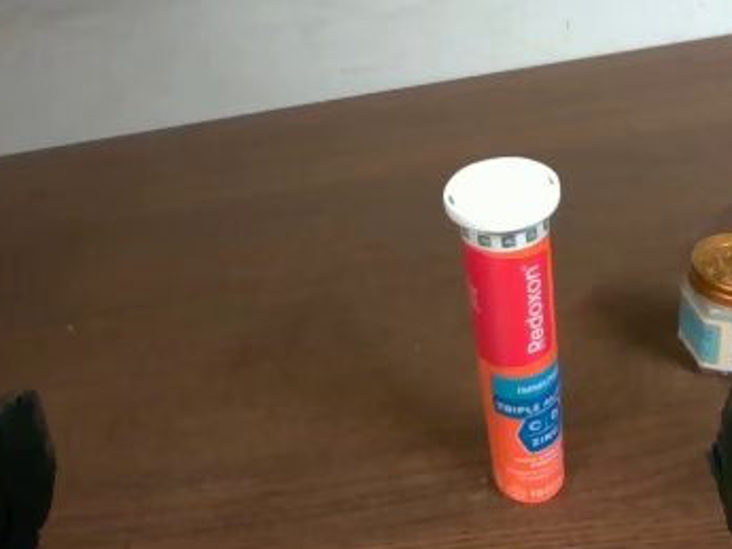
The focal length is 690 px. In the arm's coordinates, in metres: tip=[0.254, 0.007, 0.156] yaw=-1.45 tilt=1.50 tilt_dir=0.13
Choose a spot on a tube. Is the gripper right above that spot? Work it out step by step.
Tube: pixel (516, 352)
Going straight down, the gripper lands: below the picture
Offset right in the picture ≈ 0.027 m
Offset up in the picture ≈ 0.094 m
Picture right, in the arm's axes = (cos(yaw), sin(yaw)) = (cos(-1.45), sin(-1.45)) = (0.121, -0.993)
Picture up, in the arm's axes = (-sin(yaw), cos(yaw)) = (0.993, 0.121)
Move = offset right × picture right + offset up × picture up = 0.027 × (0.121, -0.993) + 0.094 × (0.993, 0.121) = (0.097, -0.015) m
New position = tip + move = (0.254, 0.007) + (0.097, -0.015) = (0.351, -0.008) m
Length of the move = √(0.097² + (-0.015)²) = 0.098 m
Lined up (within 0.02 m)? 0.098 ≥ 0.02, so no
